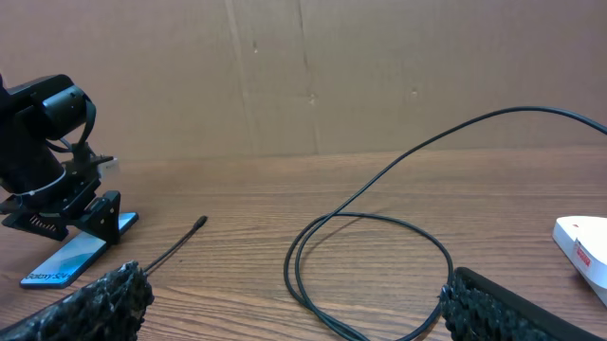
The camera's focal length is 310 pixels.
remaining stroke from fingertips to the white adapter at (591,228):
0.185 m.
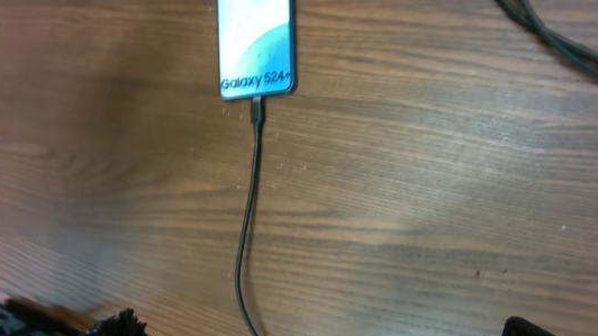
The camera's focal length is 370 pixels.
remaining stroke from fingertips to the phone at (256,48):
0.267 m.
